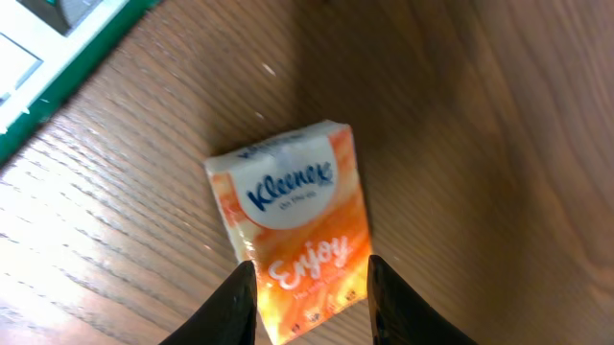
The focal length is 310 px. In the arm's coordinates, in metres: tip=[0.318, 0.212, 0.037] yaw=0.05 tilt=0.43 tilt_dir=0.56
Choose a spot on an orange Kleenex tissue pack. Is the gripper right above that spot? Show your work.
Orange Kleenex tissue pack: at (286, 182)
Going straight down, the gripper lands at: (285, 259)
Error right in the picture ~ 0.000 m
Error up in the picture ~ 0.028 m
Picture right, in the arm's axes = (cos(yaw), sin(yaw)) = (cos(0.05), sin(0.05)) = (0.999, 0.050)
Picture up, in the arm's axes = (-sin(yaw), cos(yaw)) = (-0.050, 0.999)
Move = error right * picture right + error up * picture up = 0.000 * (0.999, 0.050) + 0.028 * (-0.050, 0.999) = (-0.001, 0.028) m
Target = tip + move = (0.318, 0.212) + (-0.001, 0.028) = (0.317, 0.240) m
Distance to move = sqrt((-0.001)**2 + 0.028**2) = 0.028 m
Lined up (within 0.02 m)? 0.028 >= 0.02, so no
